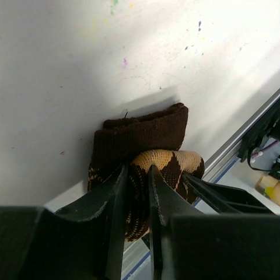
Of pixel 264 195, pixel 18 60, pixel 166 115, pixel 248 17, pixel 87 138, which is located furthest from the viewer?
pixel 264 195

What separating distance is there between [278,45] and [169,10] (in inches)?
8.15

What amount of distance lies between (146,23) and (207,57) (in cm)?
7.3

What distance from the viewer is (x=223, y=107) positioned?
0.24m

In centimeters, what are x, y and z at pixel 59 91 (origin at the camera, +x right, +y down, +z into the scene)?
(-3.6, -2.2, 10.4)

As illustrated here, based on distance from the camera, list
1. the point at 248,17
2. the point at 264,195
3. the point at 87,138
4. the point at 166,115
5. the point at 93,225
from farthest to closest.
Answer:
the point at 264,195 > the point at 248,17 > the point at 166,115 > the point at 87,138 > the point at 93,225

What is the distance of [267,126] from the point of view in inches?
15.00

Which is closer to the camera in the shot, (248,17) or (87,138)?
(87,138)

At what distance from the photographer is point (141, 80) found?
0.447ft

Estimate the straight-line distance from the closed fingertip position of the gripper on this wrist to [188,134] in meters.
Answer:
0.09

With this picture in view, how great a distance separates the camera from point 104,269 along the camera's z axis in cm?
7.3

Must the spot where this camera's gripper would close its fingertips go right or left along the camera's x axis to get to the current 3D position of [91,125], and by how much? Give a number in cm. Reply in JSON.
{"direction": "left", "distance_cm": 2.6}

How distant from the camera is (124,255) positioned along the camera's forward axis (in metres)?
0.26

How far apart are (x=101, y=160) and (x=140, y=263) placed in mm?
234

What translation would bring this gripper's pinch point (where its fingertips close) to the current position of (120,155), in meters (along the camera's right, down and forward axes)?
(-0.011, -0.009, -0.007)

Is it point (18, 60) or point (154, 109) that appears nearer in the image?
point (18, 60)

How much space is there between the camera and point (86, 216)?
0.07 m

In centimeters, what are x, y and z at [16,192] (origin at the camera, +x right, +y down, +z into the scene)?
(-6.2, 2.6, 11.6)

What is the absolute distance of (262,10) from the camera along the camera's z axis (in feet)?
0.63

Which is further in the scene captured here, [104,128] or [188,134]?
[188,134]

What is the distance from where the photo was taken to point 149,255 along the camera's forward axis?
1.030ft

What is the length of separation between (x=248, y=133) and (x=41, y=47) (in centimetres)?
33.0

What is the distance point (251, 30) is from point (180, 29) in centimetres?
9.9

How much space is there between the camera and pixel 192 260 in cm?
3.0

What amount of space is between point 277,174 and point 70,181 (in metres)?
0.88

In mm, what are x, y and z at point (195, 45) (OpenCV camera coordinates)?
(38, -65, 154)

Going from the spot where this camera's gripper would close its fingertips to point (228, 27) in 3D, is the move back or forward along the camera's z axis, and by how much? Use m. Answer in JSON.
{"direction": "forward", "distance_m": 0.021}
